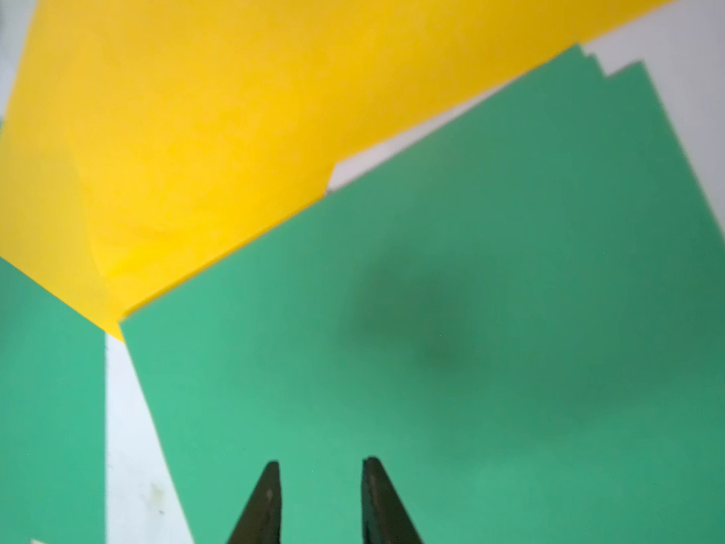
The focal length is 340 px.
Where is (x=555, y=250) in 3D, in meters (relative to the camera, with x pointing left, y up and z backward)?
(-0.062, 0.006, -0.118)

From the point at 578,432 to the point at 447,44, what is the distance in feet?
0.424

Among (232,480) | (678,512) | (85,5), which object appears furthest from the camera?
(85,5)

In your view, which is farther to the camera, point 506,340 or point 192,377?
point 192,377

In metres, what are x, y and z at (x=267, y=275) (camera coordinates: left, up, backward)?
(0.041, -0.002, -0.141)

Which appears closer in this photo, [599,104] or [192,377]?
[599,104]

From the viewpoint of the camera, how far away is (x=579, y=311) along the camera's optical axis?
4.59 inches

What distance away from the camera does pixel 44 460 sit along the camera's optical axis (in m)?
0.174

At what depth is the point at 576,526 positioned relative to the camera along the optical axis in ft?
0.382

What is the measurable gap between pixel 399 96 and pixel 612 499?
14.3cm

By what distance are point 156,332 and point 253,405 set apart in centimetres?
6.1

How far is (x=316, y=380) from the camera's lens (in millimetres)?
136

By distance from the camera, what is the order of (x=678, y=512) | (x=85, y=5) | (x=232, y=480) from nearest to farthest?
(x=678, y=512) → (x=232, y=480) → (x=85, y=5)

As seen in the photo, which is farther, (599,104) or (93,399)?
(93,399)

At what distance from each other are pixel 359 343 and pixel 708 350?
0.103 metres

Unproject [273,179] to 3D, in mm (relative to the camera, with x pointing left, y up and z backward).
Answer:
(39, 37, -141)

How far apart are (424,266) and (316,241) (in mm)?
43

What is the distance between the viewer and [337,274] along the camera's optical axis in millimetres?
134

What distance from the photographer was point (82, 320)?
0.548 feet

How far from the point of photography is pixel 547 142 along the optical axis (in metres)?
0.119

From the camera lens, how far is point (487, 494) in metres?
0.122

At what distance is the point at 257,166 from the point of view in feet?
0.469

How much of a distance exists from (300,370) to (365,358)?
1.11 inches
